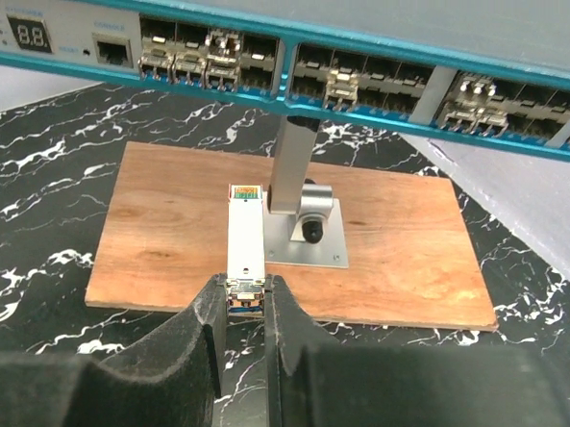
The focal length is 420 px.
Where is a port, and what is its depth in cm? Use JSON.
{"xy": [112, 47], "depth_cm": 18.2}
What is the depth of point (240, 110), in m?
0.611
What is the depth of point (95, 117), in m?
0.555
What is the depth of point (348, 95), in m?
0.178
